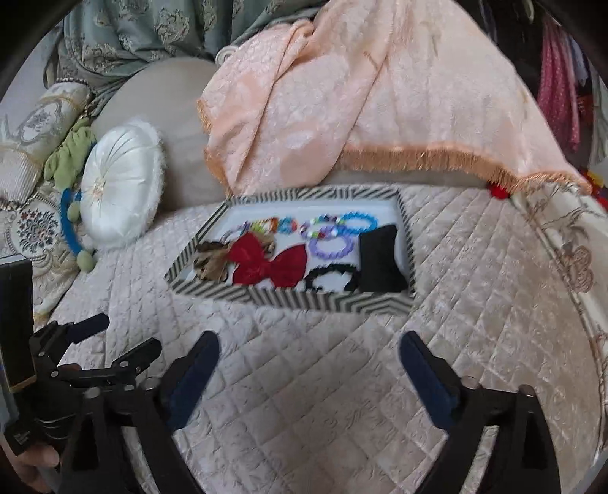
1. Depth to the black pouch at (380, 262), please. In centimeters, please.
Around 25.7 cm.
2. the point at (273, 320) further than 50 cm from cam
No.
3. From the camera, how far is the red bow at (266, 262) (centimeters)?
29.8 cm, roughly.
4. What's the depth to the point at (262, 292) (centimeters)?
I'd say 25.4 cm.
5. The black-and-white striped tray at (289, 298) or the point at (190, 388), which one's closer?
Should be the point at (190, 388).
